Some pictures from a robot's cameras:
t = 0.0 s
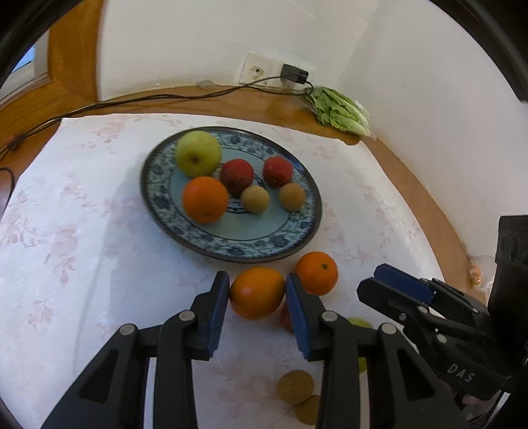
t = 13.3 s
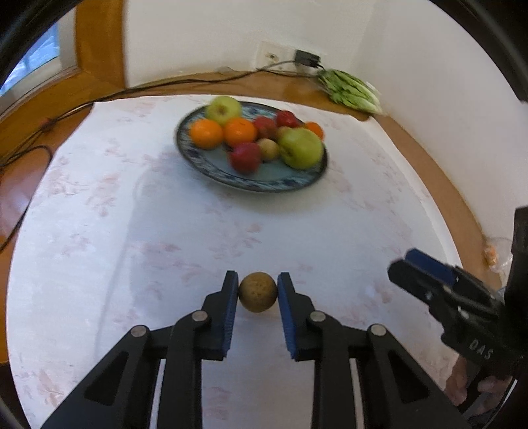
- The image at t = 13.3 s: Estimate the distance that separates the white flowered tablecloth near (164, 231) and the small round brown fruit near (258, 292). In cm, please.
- The distance is about 9.0 cm.
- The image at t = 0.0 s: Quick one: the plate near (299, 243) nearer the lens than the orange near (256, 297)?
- No
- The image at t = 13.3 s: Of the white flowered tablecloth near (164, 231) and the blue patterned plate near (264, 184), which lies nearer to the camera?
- The white flowered tablecloth, it seems.
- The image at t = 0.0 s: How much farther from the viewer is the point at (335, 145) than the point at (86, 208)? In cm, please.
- Around 21.1 cm deeper.
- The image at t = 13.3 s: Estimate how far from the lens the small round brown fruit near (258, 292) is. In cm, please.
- Roughly 11.2 cm from the viewpoint.
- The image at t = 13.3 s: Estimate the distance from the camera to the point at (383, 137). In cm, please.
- I'd say 34.4 cm.
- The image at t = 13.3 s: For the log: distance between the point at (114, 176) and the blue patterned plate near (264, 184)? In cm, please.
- approx 15.3 cm
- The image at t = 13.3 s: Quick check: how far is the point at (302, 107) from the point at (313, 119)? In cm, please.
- Somewhere around 5.1 cm.
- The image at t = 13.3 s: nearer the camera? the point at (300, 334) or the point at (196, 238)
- It's the point at (300, 334).
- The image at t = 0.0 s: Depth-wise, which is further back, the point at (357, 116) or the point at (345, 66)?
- Farther: the point at (345, 66)
